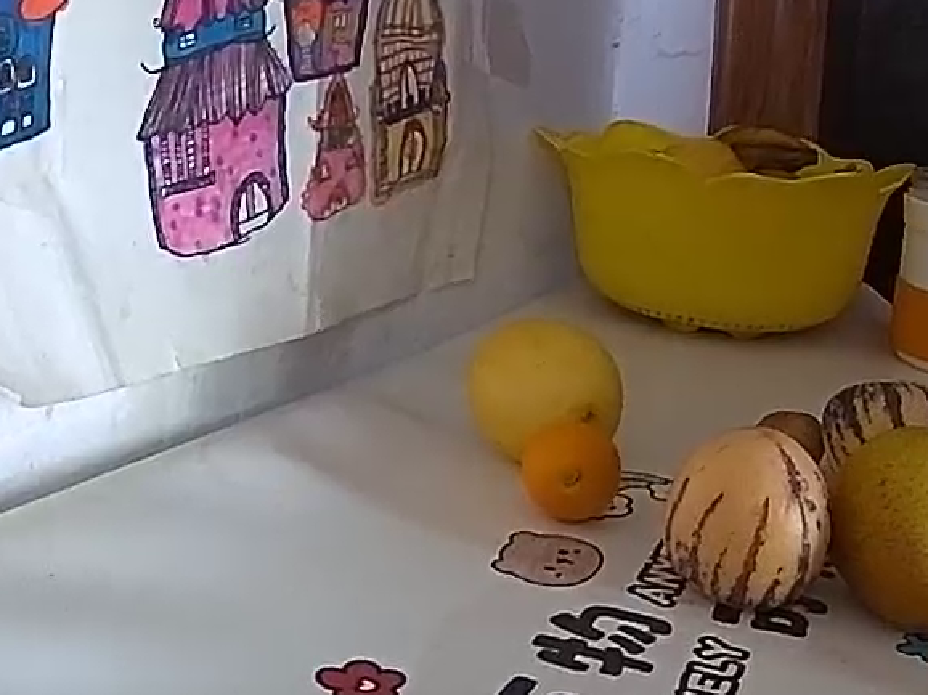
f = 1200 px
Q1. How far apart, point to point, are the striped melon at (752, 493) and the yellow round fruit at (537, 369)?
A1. ~4.5 in

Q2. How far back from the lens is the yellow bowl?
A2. ~23.2 in

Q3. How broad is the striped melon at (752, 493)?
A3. ~1.8 in

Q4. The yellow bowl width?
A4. ~4.1 in

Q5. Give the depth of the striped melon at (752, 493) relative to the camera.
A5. ~12.6 in

